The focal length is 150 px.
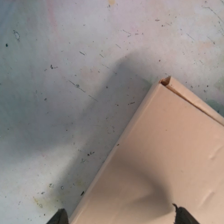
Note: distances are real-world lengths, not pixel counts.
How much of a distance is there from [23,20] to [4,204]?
0.527ft

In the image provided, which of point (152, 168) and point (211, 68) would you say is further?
point (211, 68)

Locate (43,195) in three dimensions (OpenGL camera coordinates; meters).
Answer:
(-0.067, -0.078, -0.150)

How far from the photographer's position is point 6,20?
138mm

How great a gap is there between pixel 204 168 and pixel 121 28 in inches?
4.80

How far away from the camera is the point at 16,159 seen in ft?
0.484

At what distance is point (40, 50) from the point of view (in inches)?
5.50

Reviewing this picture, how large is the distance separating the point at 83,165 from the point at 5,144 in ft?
0.243

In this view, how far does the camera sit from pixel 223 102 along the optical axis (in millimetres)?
140

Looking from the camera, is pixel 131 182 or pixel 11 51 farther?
pixel 11 51

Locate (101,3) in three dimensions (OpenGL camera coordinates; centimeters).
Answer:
(-0.8, 8.5, -13.6)

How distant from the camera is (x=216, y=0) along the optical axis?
0.134 metres

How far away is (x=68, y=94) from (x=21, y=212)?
4.76 inches

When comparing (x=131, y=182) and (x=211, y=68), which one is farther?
(x=211, y=68)

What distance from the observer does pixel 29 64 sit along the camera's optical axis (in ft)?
0.462

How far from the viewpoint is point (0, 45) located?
14.0 cm

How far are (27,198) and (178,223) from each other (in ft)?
0.464

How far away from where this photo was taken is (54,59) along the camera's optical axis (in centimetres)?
14.0

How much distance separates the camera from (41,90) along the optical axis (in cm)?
14.2

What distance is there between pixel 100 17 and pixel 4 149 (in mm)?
141

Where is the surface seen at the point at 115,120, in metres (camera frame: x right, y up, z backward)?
(0.004, -0.008, -0.143)
